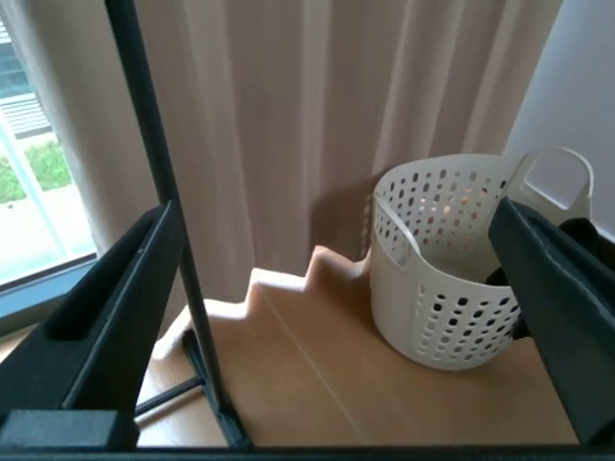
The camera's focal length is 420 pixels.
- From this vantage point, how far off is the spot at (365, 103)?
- It's 33.5 inches away.
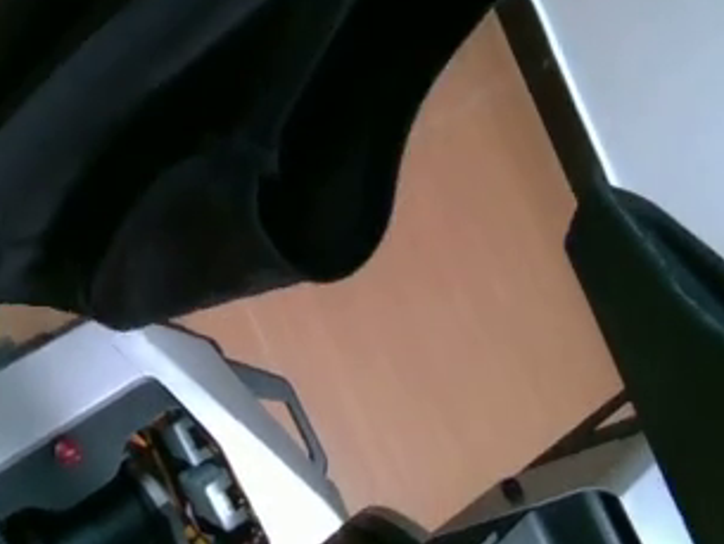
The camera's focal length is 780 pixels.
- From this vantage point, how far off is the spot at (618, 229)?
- It's 8.0 inches away.
